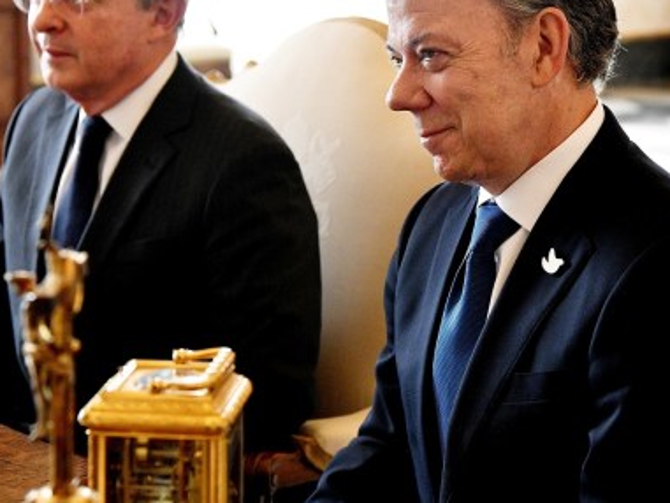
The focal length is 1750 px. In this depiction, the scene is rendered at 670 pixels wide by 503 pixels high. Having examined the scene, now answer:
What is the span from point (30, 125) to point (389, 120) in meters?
0.64

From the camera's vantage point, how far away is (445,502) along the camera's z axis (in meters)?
1.90

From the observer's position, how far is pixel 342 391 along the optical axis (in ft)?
9.12

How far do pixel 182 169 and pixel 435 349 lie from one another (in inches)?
30.2

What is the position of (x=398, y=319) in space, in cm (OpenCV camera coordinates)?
(8, 8, 212)

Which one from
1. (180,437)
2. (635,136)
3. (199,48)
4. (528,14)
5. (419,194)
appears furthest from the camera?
(635,136)

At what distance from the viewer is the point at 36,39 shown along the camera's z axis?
9.22ft

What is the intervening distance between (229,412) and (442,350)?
2.02 feet

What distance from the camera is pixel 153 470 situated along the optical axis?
1.40 m

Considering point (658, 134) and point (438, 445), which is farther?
point (658, 134)

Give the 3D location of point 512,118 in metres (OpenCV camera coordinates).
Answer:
(0.19, -0.14, 1.89)

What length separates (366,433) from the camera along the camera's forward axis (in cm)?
217

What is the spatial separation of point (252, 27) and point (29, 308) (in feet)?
25.2

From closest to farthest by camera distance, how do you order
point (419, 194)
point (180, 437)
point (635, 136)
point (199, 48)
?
point (180, 437)
point (419, 194)
point (199, 48)
point (635, 136)

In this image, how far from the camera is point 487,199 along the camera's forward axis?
1985mm

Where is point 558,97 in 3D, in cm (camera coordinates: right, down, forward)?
(24, -17, 190)

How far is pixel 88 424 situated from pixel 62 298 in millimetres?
206

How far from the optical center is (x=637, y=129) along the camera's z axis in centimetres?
904

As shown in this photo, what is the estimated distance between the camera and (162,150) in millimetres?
2686

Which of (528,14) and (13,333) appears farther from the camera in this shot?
(13,333)

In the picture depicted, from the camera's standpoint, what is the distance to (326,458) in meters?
2.48

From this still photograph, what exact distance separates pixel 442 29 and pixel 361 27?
969 mm

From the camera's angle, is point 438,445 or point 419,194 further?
point 419,194
